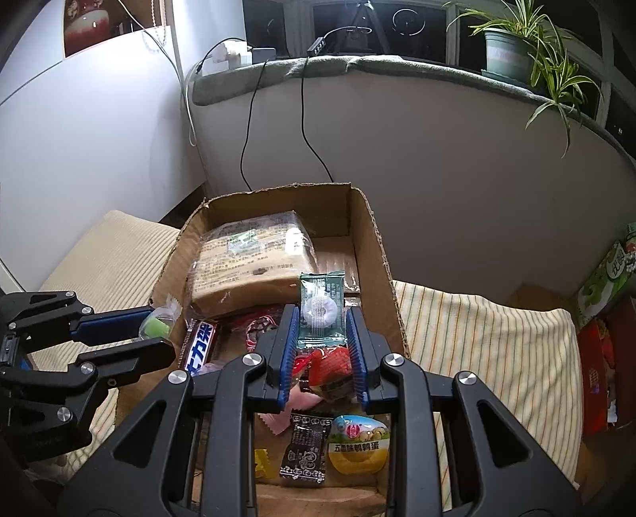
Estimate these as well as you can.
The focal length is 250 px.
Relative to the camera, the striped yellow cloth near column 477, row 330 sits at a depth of 175 millimetres.
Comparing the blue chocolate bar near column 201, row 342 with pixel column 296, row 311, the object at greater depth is the blue chocolate bar near column 201, row 342.
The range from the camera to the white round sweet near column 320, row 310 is 125 millimetres.
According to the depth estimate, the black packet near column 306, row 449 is 116 millimetres from the camera.
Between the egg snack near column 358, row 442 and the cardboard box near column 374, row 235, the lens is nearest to the egg snack.
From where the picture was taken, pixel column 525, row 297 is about 496 millimetres away.
